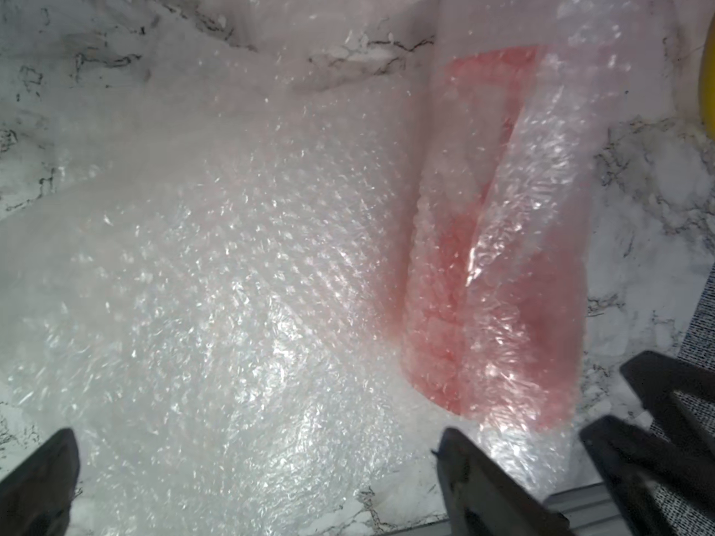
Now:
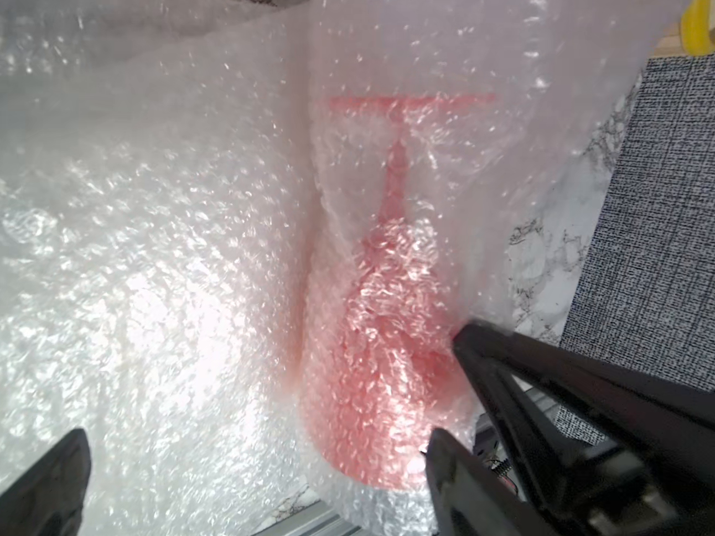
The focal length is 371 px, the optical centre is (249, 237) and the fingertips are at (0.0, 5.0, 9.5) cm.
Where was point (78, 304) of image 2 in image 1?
[198, 296]
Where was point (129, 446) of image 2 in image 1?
[210, 423]
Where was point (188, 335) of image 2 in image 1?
[266, 335]
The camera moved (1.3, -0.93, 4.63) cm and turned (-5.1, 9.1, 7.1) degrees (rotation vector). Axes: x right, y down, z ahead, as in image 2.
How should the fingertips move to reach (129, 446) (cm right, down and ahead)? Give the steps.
Match in image 1: (210, 423)
Lens distortion: small
Without the rotation = (210, 423) rotated by (5.1, -9.1, -7.1) degrees = (173, 394)
Parallax in y = 394 - 446 = -52 px
Pixels from centre = 394 - 237 = 157 px
Depth = (focal length * move down - pixels from centre * move ahead) / parallax = (371 * (-0.93) - 157 * 4.63) / (-52) = (-345.03 - 726.91) / (-52) = -1071.94 / (-52) = 20.6 cm
Right of the camera ≈ -6.7 cm
Down from the camera ≈ 10.9 cm
Offset = (right, down, depth) - fingertips = (-6.7, 10.9, 20.6) - (0.0, 5.0, 9.5) = (-6.7, 5.9, 11.1) cm
Between the fingers? no
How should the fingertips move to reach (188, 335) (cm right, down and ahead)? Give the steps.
Match in image 1: (266, 335)
Lens distortion: small
Without the rotation = (266, 335) rotated by (5.1, -9.1, -7.1) degrees = (217, 301)
Parallax in y = 301 - 335 = -34 px
Pixels from centre = 301 - 237 = 64 px
Depth = (focal length * move down - pixels from centre * move ahead) / parallax = (371 * (-0.93) - 64 * 4.63) / (-34) = (-345.03 - 296.32) / (-34) = -641.35 / (-34) = 18.9 cm
Right of the camera ≈ -3.1 cm
Down from the camera ≈ 4.7 cm
Offset = (right, down, depth) - fingertips = (-3.1, 4.7, 18.9) - (0.0, 5.0, 9.5) = (-3.1, -0.3, 9.4) cm
Between the fingers? no
